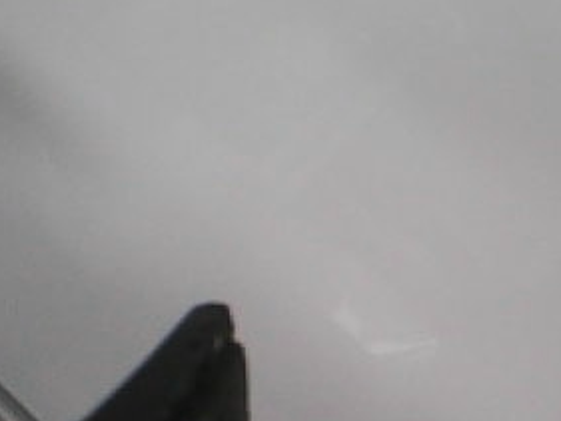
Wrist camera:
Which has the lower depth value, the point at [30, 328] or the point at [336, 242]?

The point at [336, 242].

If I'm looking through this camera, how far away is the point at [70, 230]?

422 millimeters.

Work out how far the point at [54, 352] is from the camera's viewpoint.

448 millimeters.

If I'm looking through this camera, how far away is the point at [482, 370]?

347 millimeters.

